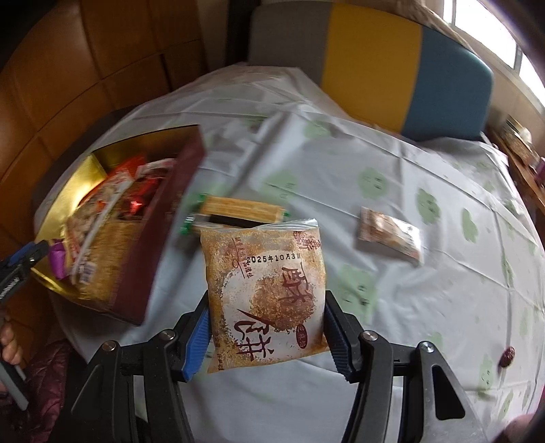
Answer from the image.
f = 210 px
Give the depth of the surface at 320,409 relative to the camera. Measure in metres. ~0.13m
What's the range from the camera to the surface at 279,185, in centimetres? ~25cm
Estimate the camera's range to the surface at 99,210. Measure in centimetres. ~25cm
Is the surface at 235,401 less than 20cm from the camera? yes
